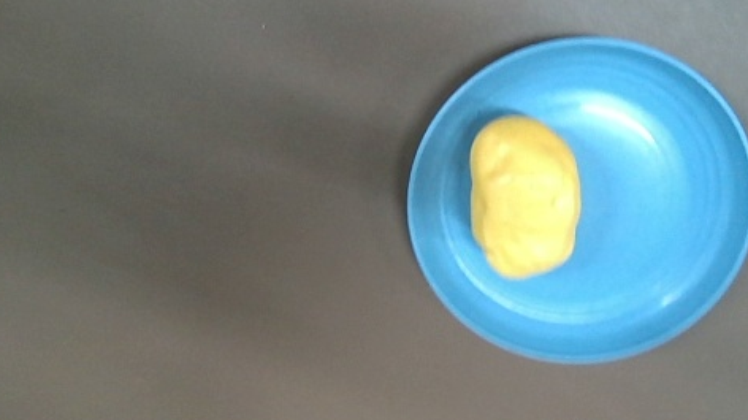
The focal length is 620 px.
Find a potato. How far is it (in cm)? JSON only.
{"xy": [523, 195], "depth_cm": 32.2}
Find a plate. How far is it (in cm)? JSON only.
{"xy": [679, 198], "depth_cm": 35.6}
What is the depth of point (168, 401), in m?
0.474
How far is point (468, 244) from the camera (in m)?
0.384
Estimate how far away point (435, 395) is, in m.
0.433
